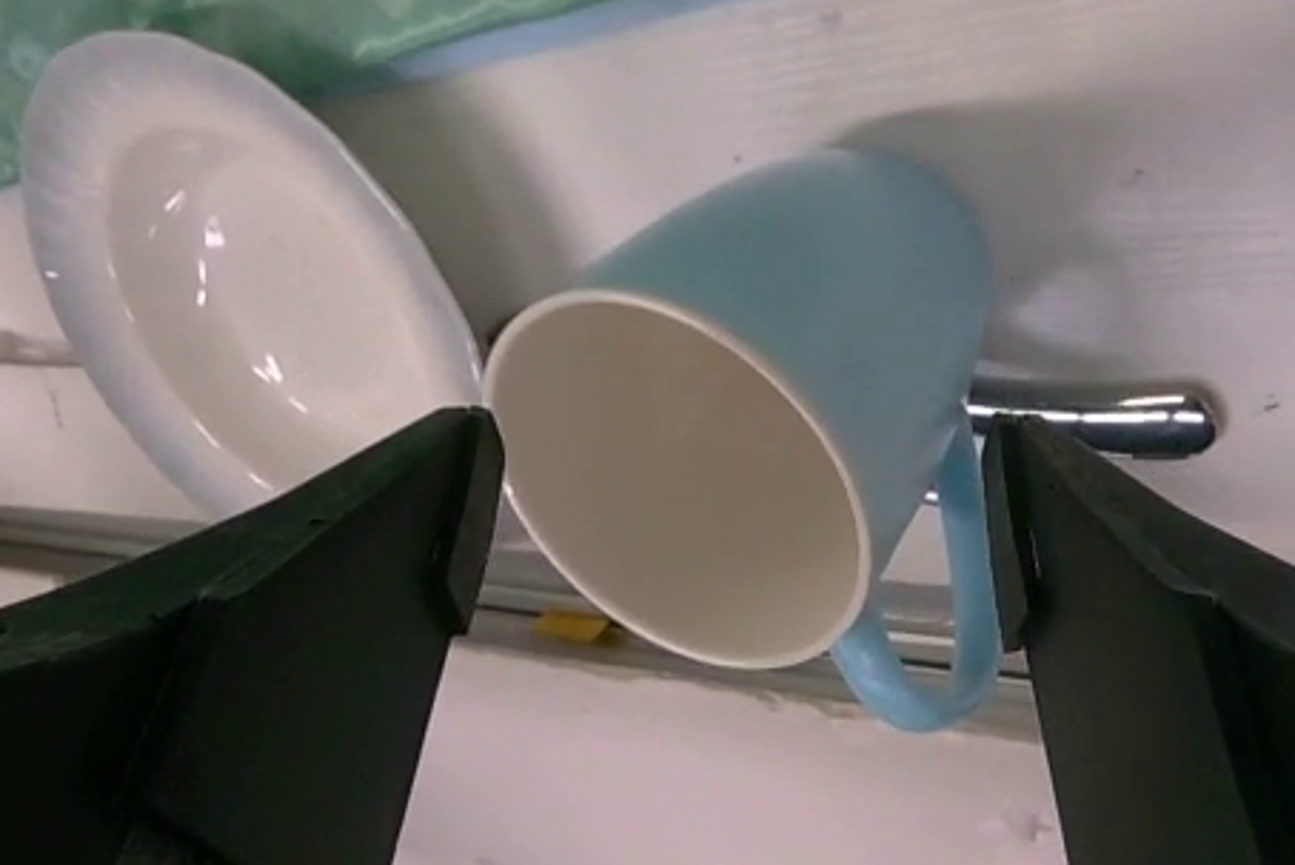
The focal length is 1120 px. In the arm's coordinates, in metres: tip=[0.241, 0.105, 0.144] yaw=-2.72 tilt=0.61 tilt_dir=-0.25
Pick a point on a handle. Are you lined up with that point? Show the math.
Handle: at (865, 658)
Where the gripper would land, going straight down: (1037, 130)
Error right in the picture ≈ 0.004 m
Error up in the picture ≈ -0.075 m
Picture right, in the arm's axes = (cos(yaw), sin(yaw)) = (cos(-2.72), sin(-2.72)) = (-0.912, -0.409)
Picture up, in the arm's axes = (-sin(yaw), cos(yaw)) = (0.409, -0.912)
Move = error right × picture right + error up × picture up = 0.004 × (-0.912, -0.409) + (-0.075) × (0.409, -0.912) = (-0.034, 0.067) m
Target = tip + move = (0.241, 0.105) + (-0.034, 0.067) = (0.207, 0.172) m
Length of the move = √((-0.034)² + 0.067²) = 0.075 m
Lined up (within 0.02 m)? 0.075 ≥ 0.02, so no
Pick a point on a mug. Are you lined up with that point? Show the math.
Mug: at (734, 412)
Where the gripper would land, going straight down: (1037, 130)
Error right in the picture ≈ -0.041 m
Error up in the picture ≈ -0.051 m
Picture right, in the arm's axes = (cos(yaw), sin(yaw)) = (cos(-2.72), sin(-2.72)) = (-0.912, -0.409)
Picture up, in the arm's axes = (-sin(yaw), cos(yaw)) = (0.409, -0.912)
Move = error right × picture right + error up × picture up = -0.041 × (-0.912, -0.409) + (-0.051) × (0.409, -0.912) = (0.017, 0.063) m
Target = tip + move = (0.241, 0.105) + (0.017, 0.063) = (0.258, 0.168) m
Length of the move = √(0.017² + 0.063²) = 0.065 m
Lined up (within 0.02 m)? 0.065 ≥ 0.02, so no
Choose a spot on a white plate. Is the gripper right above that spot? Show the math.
White plate: at (252, 301)
Where the gripper would land, going straight down: (1037, 130)
Error right in the picture ≈ -0.285 m
Error up in the picture ≈ -0.115 m
Picture right, in the arm's axes = (cos(yaw), sin(yaw)) = (cos(-2.72), sin(-2.72)) = (-0.912, -0.409)
Picture up, in the arm's axes = (-sin(yaw), cos(yaw)) = (0.409, -0.912)
Move = error right × picture right + error up × picture up = -0.285 × (-0.912, -0.409) + (-0.115) × (0.409, -0.912) = (0.213, 0.221) m
Target = tip + move = (0.241, 0.105) + (0.213, 0.221) = (0.454, 0.326) m
Length of the move = √(0.213² + 0.221²) = 0.307 m
Lined up (within 0.02 m)? 0.307 ≥ 0.02, so no
